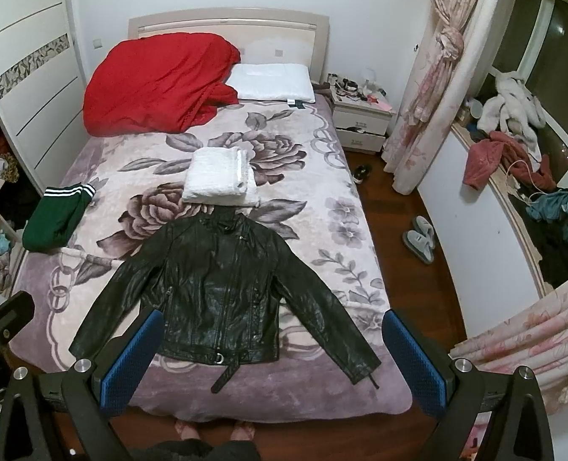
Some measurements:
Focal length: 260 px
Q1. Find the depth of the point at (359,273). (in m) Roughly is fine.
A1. That's 0.91 meters.

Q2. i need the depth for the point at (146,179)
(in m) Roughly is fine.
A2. Maybe 1.00 meters.

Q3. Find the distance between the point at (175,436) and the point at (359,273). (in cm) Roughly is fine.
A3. Best guess: 108 centimeters.

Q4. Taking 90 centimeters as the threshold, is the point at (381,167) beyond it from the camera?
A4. yes

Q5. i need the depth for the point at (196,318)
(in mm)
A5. That's 720 millimeters.

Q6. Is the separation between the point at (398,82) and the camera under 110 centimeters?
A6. no

